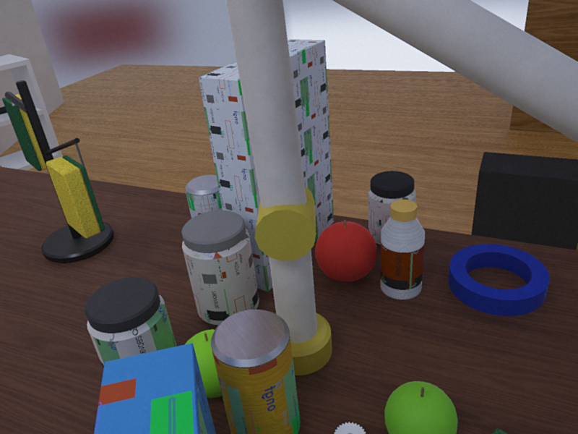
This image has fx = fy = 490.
The jar @ (220,265) to the sponge @ (76,195), how far? Tell me briefly.
Close to 207 mm.
Along the viewing direction, how far away is the jar @ (220,265)? Tell me briefly.
About 542 mm from the camera.
Please tell me the depth of point (475,42) as seen from the camera. Tell me briefly.
About 310 mm.
distance from camera to point (253,308)? Answer in a sentence.
That's 598 mm.
what depth is the bottle @ (402,252) at
Tell me briefly.
Looks like 571 mm.
